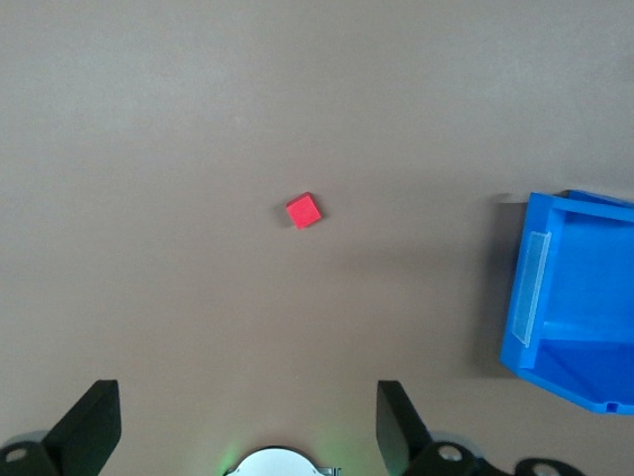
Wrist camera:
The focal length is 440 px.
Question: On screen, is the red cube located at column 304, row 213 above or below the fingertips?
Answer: Above

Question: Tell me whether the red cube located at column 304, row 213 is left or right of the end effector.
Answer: Right

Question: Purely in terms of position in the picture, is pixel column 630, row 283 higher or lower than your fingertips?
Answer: Higher

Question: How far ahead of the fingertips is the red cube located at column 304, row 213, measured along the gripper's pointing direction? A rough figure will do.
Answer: Roughly 16 in

